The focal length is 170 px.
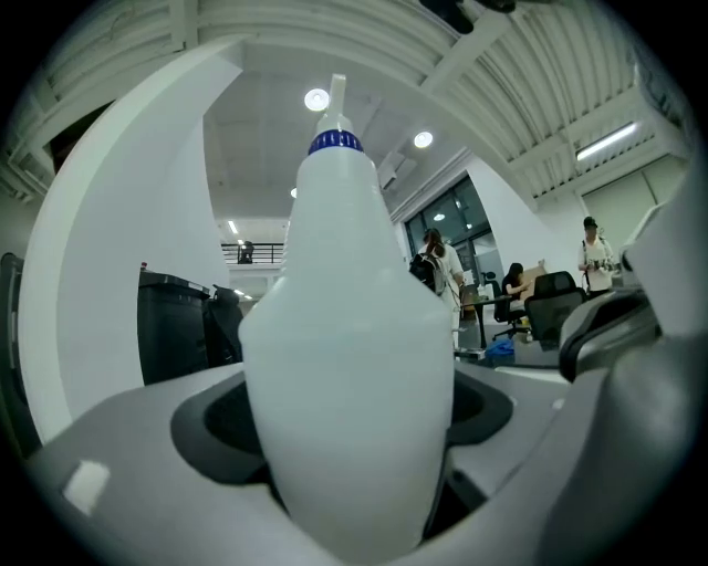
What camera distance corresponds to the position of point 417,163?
461.9 cm

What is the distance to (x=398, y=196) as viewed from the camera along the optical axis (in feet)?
19.08

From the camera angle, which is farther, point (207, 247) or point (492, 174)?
point (492, 174)

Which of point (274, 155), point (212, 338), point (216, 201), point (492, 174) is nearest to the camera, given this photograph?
point (212, 338)

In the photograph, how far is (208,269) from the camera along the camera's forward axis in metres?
2.06

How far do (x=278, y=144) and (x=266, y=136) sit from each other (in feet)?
1.32

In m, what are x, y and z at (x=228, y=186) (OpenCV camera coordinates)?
(-4.155, -3.216, 4.348)

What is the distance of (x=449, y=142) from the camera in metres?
3.63

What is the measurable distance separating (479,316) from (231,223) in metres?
7.73

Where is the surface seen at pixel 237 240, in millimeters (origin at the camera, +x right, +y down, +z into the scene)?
(-4690, -1707, 5877)

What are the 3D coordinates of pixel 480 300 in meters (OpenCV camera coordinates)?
(1.531, 0.213, 1.721)

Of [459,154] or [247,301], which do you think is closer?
[459,154]

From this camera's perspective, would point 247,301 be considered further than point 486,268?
Yes

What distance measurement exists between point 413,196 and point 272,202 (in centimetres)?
499.3

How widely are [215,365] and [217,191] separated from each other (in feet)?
20.53

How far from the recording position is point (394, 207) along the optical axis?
612.3cm

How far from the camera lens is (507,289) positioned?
1.93 m

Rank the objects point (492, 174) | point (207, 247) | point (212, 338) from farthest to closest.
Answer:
point (492, 174) > point (207, 247) > point (212, 338)

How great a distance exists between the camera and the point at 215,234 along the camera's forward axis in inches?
95.69

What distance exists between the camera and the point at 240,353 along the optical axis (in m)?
0.95

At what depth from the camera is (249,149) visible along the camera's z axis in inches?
135.66

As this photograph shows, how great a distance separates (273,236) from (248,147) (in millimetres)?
3292

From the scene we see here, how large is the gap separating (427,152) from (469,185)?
5.452ft
